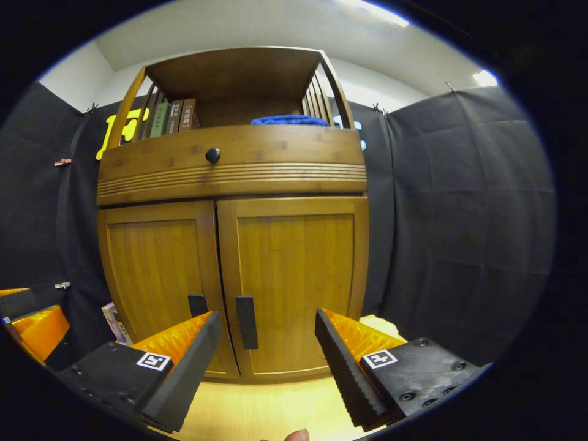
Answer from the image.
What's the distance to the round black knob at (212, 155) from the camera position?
about 10.8 in
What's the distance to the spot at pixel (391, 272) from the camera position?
about 43.4 in
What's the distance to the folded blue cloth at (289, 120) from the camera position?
about 16.2 in
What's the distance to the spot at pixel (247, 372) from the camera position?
about 12.3 in
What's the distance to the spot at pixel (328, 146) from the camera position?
about 13.2 in
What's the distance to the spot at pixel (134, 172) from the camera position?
about 10.0 in
